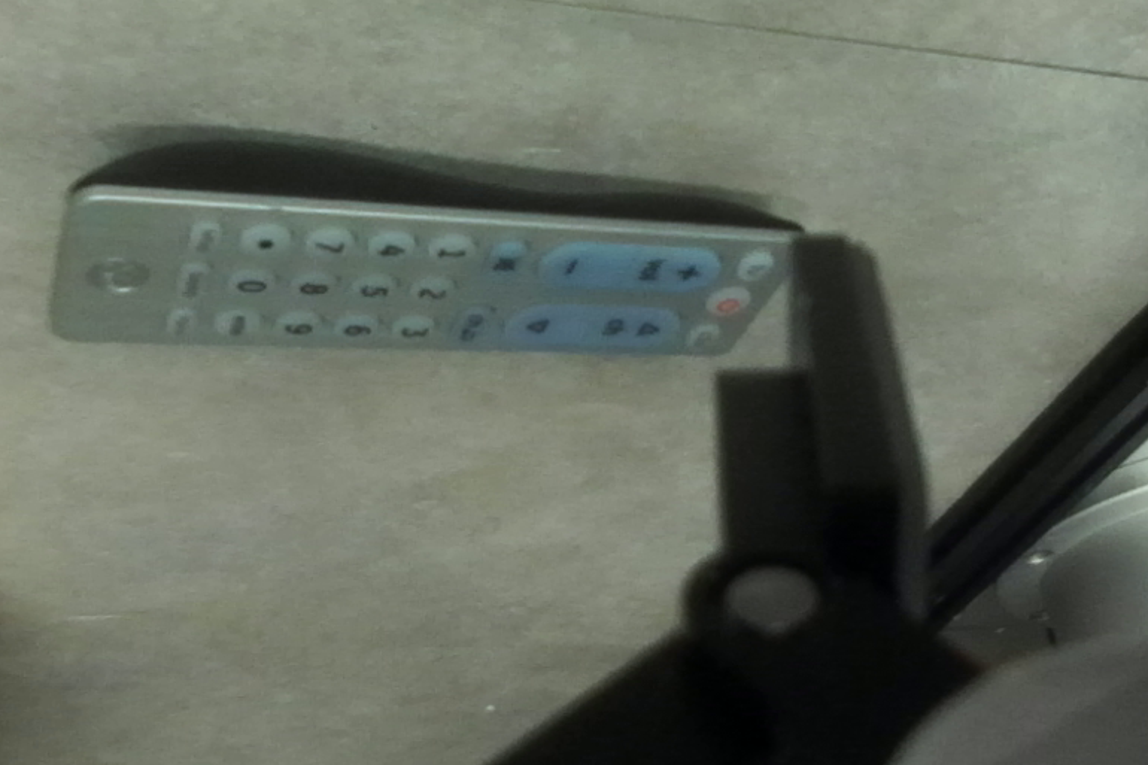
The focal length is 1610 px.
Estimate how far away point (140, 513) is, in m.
0.438
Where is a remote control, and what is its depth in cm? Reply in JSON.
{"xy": [243, 242], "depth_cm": 30.3}
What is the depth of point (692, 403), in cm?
43.7
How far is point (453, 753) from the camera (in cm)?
64.0
